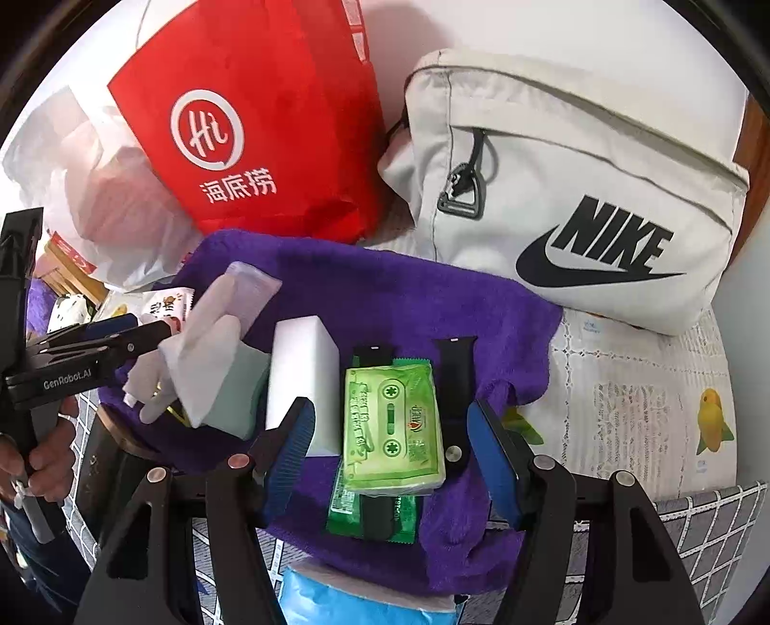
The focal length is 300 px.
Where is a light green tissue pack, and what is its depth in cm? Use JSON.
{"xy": [391, 448], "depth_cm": 14.9}
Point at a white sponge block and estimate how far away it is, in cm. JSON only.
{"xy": [306, 356], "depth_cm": 16.5}
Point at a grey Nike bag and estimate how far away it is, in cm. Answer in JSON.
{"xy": [562, 181], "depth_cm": 14.6}
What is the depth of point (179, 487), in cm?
6.1
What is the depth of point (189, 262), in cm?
27.1
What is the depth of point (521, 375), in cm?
16.2
